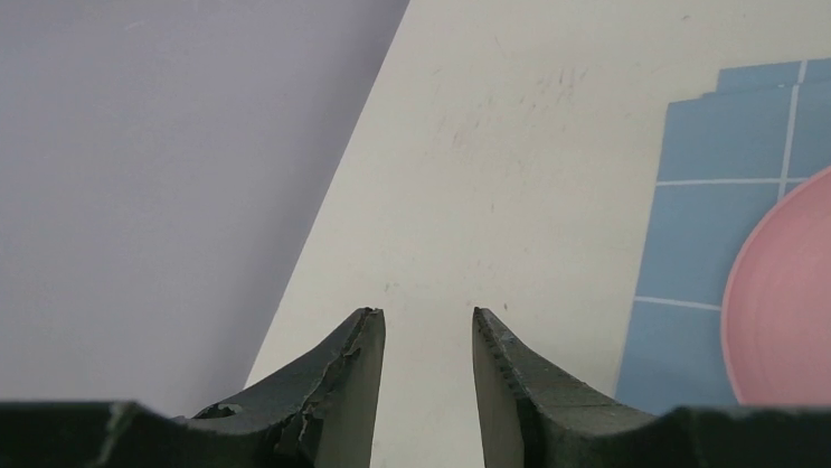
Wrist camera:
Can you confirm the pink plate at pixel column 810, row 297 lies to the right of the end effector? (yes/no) yes
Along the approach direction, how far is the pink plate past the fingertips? 6.8cm
